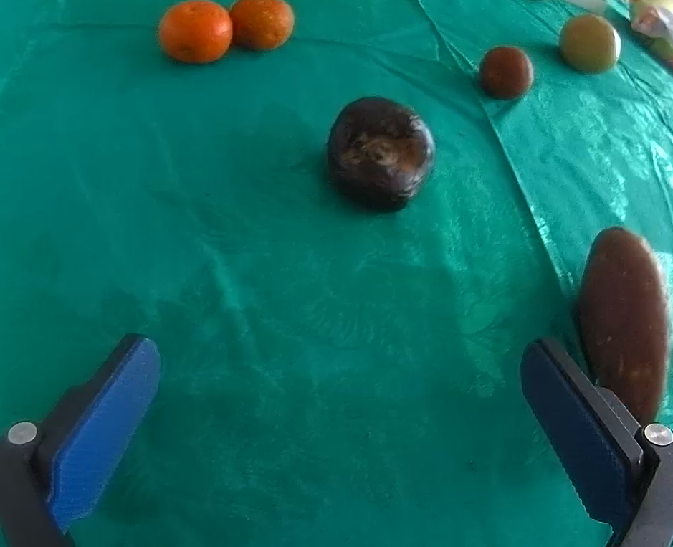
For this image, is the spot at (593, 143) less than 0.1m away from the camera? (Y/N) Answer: N
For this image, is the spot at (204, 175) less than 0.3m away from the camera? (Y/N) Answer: Y
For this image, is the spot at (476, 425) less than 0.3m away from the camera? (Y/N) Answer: Y
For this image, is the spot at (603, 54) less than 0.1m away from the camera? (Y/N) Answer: N
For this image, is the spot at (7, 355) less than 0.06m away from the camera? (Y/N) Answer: N
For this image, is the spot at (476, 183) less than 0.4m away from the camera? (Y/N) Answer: Y
